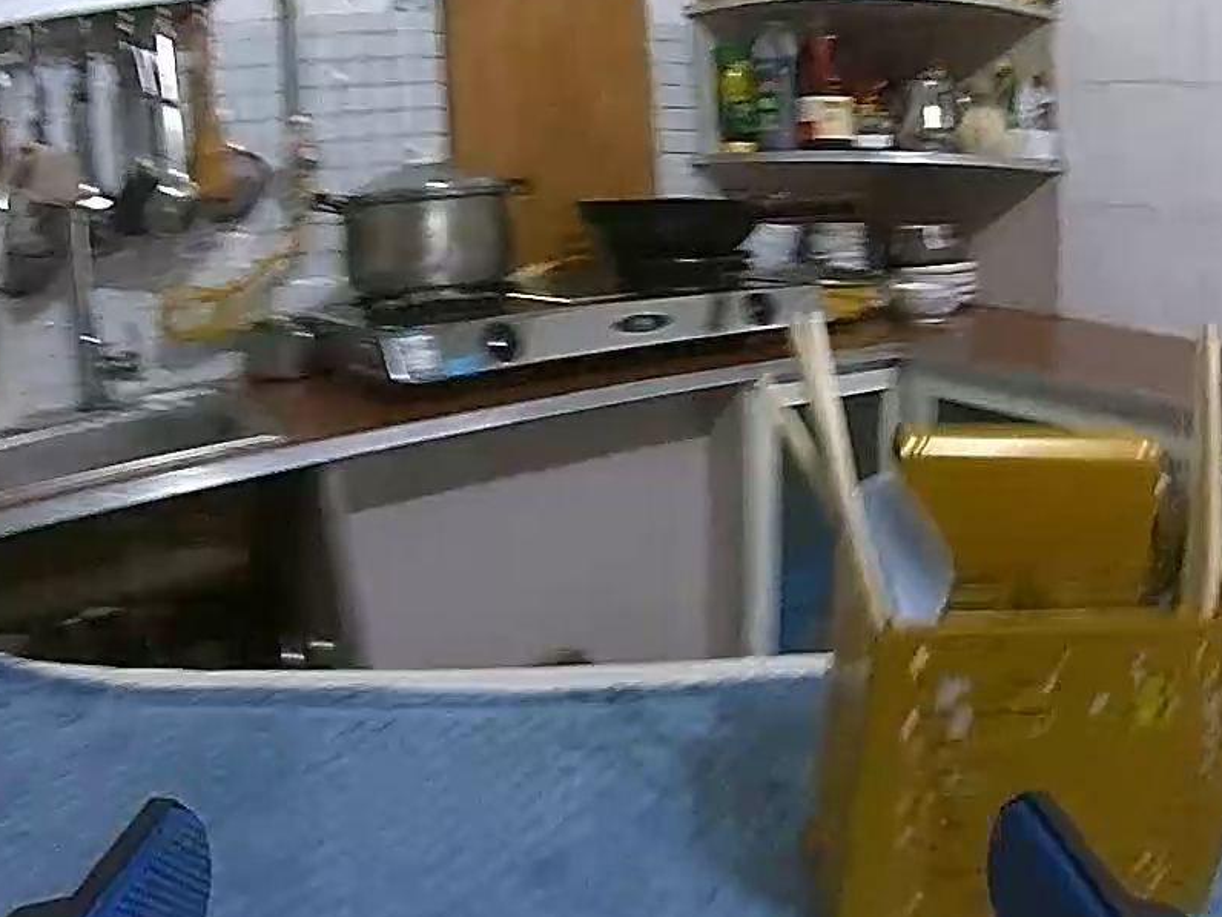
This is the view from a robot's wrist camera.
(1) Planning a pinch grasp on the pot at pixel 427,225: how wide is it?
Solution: It's about 22.2 cm across.
